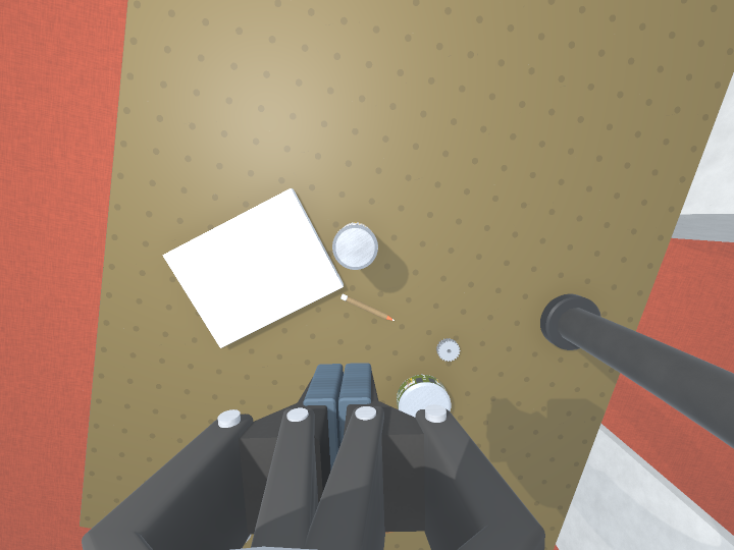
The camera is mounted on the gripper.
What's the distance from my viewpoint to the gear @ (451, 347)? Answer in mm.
535
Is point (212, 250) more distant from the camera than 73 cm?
no
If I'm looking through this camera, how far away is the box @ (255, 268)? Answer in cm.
49.3
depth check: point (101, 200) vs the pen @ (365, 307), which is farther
point (101, 200)
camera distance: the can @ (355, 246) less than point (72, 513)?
yes
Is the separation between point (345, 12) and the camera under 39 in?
yes
